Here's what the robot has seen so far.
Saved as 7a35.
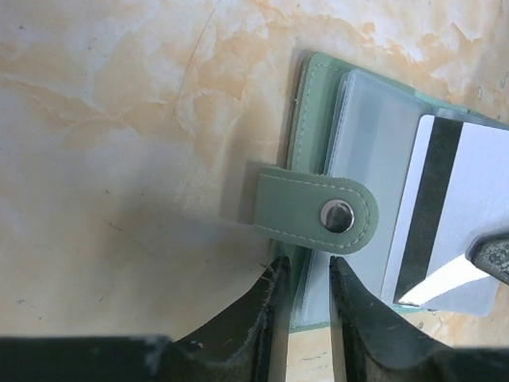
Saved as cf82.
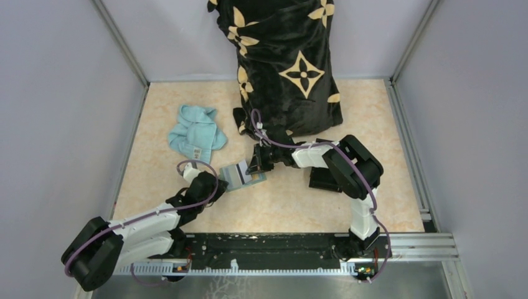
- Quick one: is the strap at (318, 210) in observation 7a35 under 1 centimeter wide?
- no
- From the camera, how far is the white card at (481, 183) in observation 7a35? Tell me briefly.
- About 18.3 centimeters.
